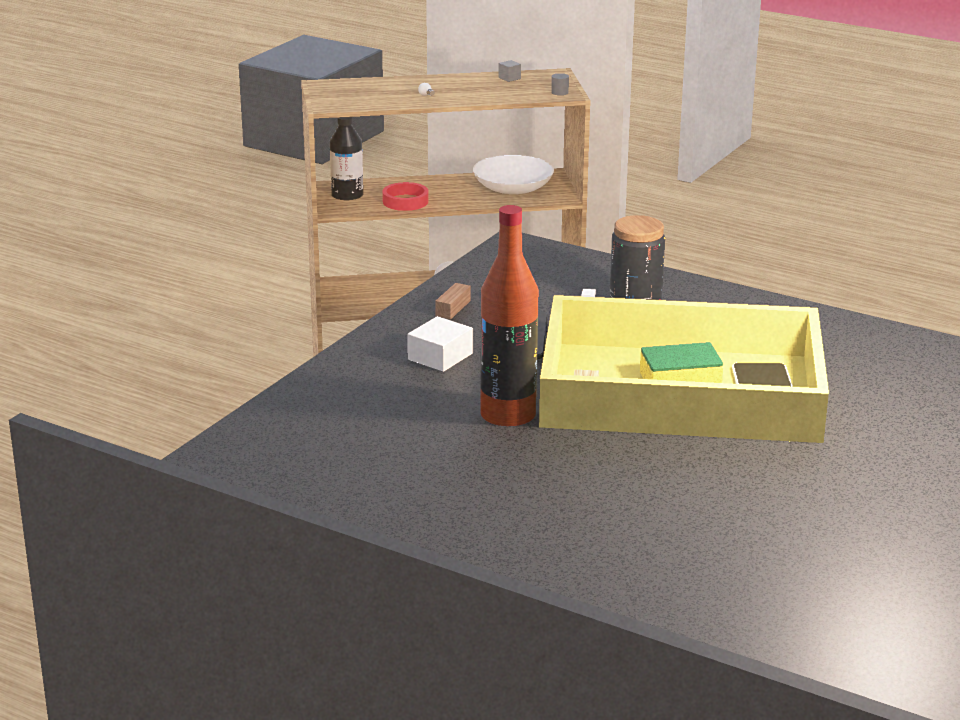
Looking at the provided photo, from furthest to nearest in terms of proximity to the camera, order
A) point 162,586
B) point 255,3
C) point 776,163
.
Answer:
point 255,3 → point 776,163 → point 162,586

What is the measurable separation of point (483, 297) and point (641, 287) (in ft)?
1.351

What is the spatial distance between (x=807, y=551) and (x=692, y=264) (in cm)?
285.8

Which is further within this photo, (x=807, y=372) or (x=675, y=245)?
(x=675, y=245)

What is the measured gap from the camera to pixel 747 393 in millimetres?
2420

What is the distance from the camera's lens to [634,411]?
2.450 m

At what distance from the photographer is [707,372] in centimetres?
255.4

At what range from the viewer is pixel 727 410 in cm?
243.4

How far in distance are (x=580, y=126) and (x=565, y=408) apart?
129.8 centimetres

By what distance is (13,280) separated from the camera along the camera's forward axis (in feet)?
16.111

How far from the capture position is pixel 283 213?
532.7cm

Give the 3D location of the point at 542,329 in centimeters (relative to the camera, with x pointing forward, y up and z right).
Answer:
(272.2, 4.5, 9.3)

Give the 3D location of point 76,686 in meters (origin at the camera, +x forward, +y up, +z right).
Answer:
(2.280, -0.406, -0.502)

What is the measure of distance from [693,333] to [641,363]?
0.113 meters

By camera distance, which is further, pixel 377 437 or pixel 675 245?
pixel 675 245

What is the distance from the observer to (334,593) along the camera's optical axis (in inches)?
77.50

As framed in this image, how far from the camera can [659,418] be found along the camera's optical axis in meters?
2.451
